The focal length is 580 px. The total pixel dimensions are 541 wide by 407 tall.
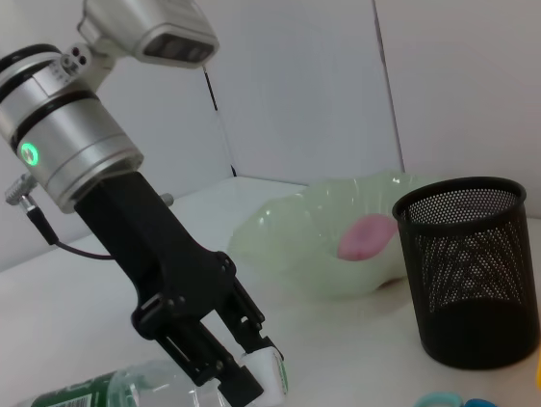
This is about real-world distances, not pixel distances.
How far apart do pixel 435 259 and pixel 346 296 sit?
0.154m

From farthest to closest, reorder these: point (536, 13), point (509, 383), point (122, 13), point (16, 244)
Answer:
point (16, 244) > point (536, 13) > point (509, 383) > point (122, 13)

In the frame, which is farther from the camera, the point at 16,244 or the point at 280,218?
the point at 16,244

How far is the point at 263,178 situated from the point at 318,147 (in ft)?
0.566

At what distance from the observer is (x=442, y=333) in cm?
36.7

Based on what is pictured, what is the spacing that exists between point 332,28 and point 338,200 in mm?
204

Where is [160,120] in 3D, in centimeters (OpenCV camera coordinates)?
(-17.3, -13.1, 92.2)

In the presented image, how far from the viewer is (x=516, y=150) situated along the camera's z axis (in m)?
0.542

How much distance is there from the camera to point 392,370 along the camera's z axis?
0.384 meters

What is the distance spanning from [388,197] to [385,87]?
0.128 meters

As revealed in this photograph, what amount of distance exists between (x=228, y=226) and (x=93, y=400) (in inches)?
17.29

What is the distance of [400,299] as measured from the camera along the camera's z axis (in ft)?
1.532

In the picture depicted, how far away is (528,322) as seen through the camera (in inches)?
14.33

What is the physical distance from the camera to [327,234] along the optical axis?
1.993ft

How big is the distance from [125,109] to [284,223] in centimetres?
40.5

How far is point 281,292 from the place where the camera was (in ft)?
1.745

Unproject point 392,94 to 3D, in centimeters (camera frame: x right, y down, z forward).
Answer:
(13.4, -12.0, 64.0)

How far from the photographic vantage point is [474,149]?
58.1 cm

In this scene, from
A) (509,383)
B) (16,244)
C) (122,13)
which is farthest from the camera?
(16,244)

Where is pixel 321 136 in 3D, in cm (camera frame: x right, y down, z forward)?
(6.7, -8.9, 77.1)

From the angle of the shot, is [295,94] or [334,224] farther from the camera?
[295,94]

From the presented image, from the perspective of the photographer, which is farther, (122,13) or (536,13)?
(536,13)

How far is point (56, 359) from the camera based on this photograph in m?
0.522
